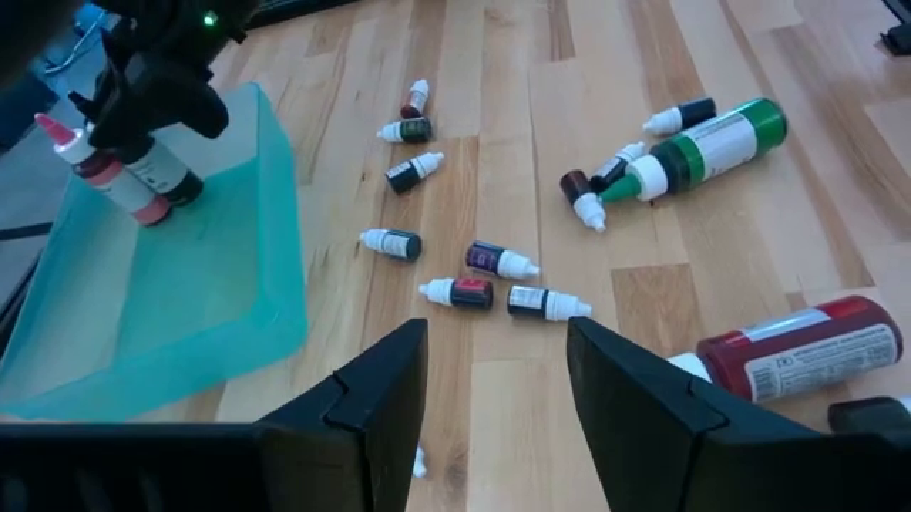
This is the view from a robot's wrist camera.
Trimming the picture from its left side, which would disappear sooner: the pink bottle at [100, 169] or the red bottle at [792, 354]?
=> the pink bottle
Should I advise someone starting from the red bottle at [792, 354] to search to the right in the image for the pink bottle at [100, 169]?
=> no
